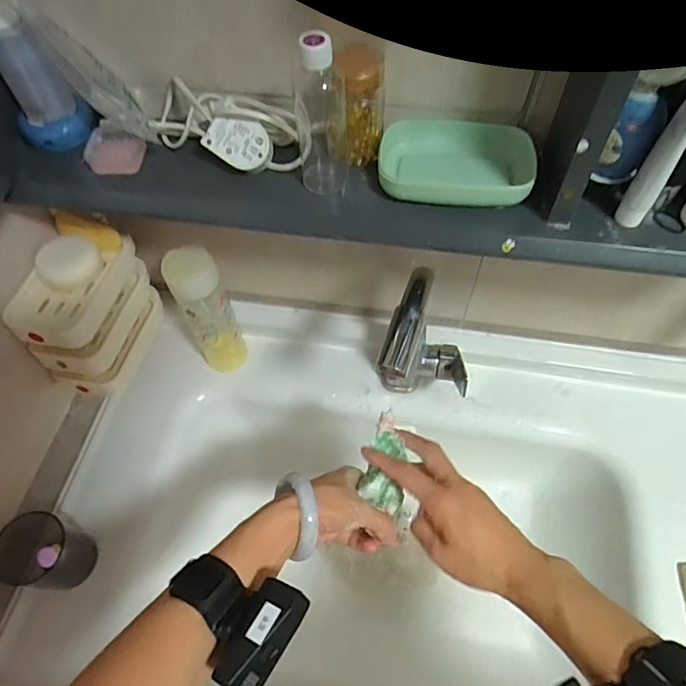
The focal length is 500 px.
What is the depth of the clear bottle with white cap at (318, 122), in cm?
39.6
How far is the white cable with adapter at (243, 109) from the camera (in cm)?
44.3
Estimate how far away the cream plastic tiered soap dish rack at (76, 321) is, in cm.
58.0
